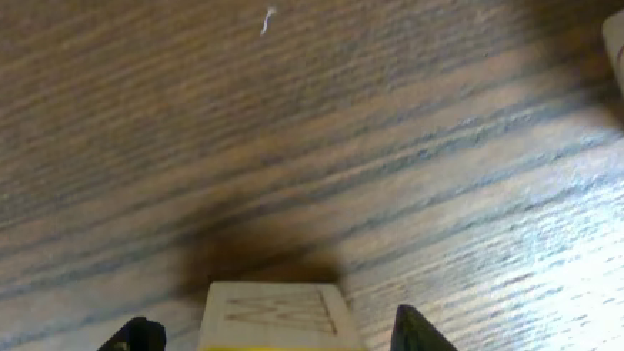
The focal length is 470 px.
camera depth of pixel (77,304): 10.3cm
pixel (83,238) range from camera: 10.1cm
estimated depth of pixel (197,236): 10.5cm
